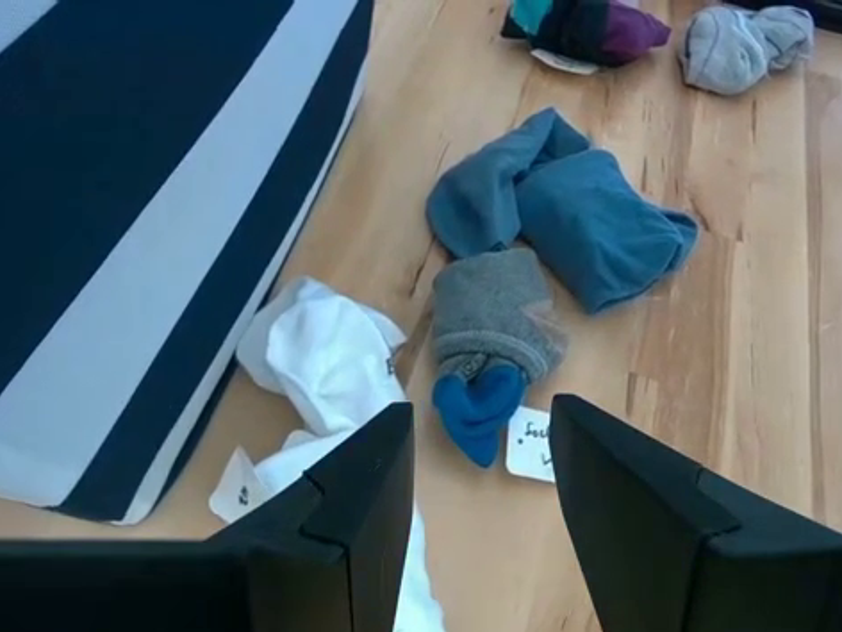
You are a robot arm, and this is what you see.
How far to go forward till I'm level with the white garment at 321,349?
17.4 cm
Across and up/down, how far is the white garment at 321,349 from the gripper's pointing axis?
left by 6.5 cm / down by 5.4 cm
